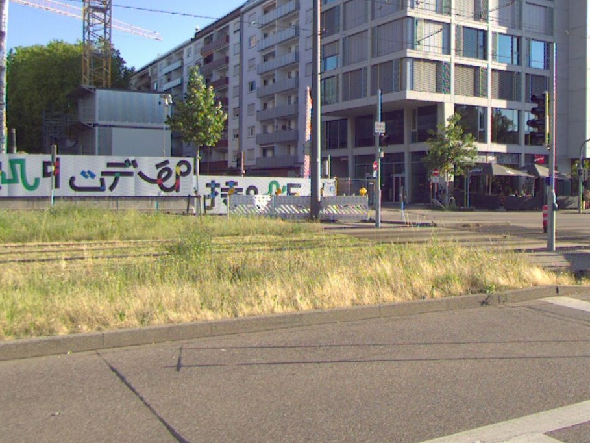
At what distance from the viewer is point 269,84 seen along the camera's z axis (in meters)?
78.6

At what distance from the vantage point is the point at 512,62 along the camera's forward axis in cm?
5507

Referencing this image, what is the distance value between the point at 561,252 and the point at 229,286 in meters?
7.93

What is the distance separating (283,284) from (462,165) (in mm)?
40454

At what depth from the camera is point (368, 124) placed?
21.1m

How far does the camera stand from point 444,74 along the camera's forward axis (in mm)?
51550

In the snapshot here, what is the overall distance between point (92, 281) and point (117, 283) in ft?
2.82

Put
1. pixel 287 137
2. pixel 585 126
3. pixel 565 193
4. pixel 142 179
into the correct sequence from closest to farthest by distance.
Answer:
pixel 142 179 → pixel 565 193 → pixel 585 126 → pixel 287 137

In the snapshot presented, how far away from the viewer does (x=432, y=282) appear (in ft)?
27.6

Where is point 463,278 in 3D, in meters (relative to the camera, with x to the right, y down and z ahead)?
(2.29, 0.75, 8.66)

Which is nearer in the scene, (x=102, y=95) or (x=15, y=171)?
(x=15, y=171)

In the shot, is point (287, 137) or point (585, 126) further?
point (287, 137)

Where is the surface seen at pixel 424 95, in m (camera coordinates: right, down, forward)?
(10.40, -9.72, 50.39)

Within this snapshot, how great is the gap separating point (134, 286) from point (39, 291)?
1.34m

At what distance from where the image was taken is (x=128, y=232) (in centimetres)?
1718

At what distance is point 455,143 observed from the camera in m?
46.4

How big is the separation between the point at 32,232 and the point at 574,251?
512 inches

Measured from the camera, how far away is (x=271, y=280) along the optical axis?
25.5ft

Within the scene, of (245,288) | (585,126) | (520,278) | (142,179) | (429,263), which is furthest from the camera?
(585,126)

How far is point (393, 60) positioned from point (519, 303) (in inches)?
1775

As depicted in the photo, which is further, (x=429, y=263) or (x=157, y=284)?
(x=429, y=263)

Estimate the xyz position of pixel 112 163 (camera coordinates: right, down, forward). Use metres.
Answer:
(-9.45, -2.91, 33.51)

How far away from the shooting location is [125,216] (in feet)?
67.1
